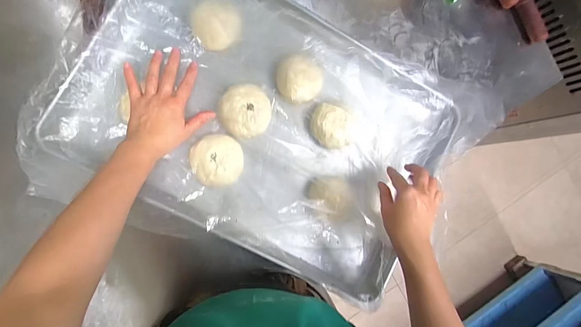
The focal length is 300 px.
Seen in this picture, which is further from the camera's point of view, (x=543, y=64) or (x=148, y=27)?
(x=543, y=64)

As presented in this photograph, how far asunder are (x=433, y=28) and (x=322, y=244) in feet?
1.607

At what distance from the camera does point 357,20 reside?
0.582 meters

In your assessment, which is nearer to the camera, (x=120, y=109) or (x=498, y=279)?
(x=120, y=109)

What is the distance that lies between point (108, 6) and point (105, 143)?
0.203 meters

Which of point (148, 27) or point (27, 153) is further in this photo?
point (148, 27)

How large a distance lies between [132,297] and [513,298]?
1.731 meters

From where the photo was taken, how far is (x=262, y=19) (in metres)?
0.488

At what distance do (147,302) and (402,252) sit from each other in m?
0.419

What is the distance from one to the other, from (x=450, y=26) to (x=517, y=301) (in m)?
1.503

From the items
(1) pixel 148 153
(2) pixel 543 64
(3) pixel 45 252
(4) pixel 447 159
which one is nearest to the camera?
(3) pixel 45 252

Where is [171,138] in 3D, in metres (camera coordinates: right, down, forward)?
(-0.179, -0.038, 0.446)

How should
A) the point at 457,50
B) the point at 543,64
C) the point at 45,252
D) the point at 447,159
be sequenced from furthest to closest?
the point at 543,64 → the point at 457,50 → the point at 447,159 → the point at 45,252

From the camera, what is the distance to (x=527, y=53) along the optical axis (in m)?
0.664

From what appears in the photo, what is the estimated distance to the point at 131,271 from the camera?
0.490 meters

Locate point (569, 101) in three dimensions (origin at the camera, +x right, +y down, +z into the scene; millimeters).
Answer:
(738, -163, 787)

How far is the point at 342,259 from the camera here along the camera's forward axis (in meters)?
0.550

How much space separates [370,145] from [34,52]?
23.61 inches

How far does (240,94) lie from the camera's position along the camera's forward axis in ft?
1.629

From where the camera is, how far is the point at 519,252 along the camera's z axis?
1.707m

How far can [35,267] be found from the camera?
0.941ft

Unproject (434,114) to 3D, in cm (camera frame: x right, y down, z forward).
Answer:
(26.4, -9.0, 54.5)

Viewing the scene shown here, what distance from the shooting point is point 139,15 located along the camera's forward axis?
45.7cm
